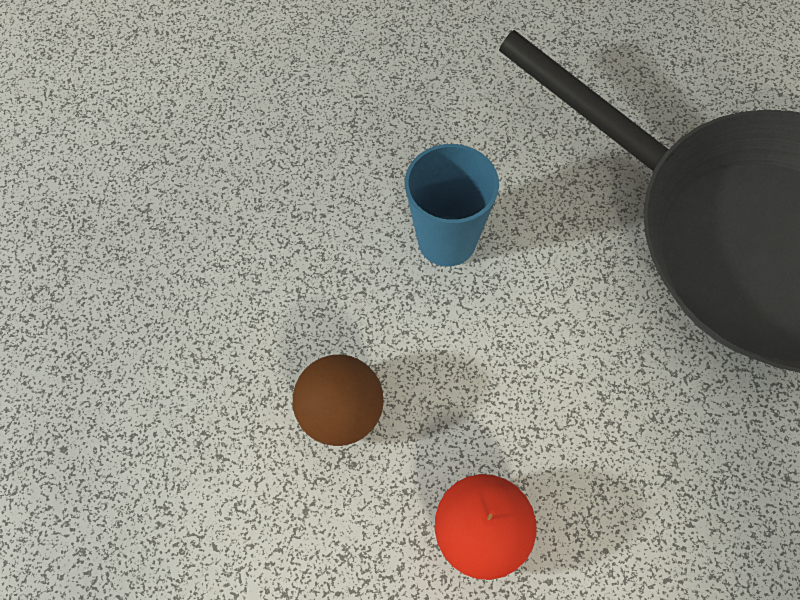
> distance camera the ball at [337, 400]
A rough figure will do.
525 millimeters.
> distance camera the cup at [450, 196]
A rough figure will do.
635 millimeters.
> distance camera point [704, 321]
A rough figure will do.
612 millimeters.
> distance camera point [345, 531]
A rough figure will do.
551 millimeters.
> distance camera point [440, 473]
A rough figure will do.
568 millimeters.
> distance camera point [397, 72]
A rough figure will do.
731 millimeters.
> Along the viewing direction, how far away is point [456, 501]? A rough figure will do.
504 millimeters.
